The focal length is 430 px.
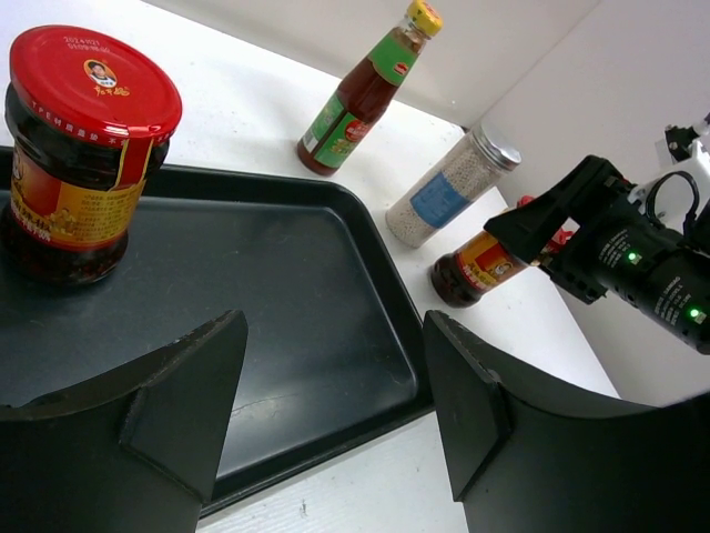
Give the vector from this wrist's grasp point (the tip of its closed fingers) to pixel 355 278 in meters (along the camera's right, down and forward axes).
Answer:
(0.013, -0.011, 0.272)

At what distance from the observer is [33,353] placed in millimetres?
235

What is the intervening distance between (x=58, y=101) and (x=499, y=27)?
2.366 ft

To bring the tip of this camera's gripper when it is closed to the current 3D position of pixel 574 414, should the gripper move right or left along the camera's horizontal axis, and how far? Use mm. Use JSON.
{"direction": "right", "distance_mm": 36}

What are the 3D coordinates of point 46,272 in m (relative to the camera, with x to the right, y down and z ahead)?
(-0.169, 0.000, 0.241)

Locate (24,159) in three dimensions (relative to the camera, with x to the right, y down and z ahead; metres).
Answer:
(-0.143, -0.050, 0.190)

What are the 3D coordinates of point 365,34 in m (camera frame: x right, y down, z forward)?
(0.028, -0.350, 0.632)

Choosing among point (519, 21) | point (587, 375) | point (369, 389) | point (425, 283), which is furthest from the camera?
point (519, 21)

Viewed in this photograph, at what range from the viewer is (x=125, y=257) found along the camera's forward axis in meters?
0.296

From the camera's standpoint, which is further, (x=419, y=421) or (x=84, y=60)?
(x=419, y=421)

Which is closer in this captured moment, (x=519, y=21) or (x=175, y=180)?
(x=175, y=180)

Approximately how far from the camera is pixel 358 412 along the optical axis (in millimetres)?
340

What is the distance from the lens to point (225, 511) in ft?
0.821

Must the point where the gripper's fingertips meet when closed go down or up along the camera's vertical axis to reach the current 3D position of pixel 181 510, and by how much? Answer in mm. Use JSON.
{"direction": "down", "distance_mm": 36}

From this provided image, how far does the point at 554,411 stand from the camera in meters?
0.062

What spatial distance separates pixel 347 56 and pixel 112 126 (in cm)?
55.7

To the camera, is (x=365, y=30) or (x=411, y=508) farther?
(x=365, y=30)

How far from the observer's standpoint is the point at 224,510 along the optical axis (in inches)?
9.85

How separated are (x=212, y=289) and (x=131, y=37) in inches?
11.15

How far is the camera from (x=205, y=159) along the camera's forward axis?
1.277 ft

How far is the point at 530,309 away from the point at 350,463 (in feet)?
1.321

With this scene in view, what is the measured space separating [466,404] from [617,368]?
735mm

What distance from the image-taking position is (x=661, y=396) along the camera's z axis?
2.126 ft

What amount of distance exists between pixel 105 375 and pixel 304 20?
61.1 centimetres

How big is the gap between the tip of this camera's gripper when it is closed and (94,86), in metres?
0.143

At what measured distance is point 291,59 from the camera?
0.583 metres

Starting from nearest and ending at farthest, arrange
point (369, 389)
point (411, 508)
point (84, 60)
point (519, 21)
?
point (84, 60)
point (411, 508)
point (369, 389)
point (519, 21)
